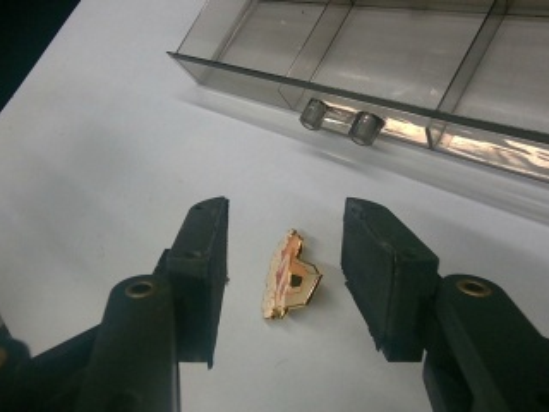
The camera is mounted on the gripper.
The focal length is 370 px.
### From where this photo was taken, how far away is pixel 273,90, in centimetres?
It's 17.8 cm away.

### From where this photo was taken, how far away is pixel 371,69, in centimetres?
It's 17.9 cm away.

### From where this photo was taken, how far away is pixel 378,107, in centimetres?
It's 14.1 cm away.

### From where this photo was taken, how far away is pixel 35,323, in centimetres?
It's 21.7 cm away.

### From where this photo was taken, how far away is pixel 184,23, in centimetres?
It's 26.6 cm away.

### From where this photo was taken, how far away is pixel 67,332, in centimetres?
It's 20.3 cm away.

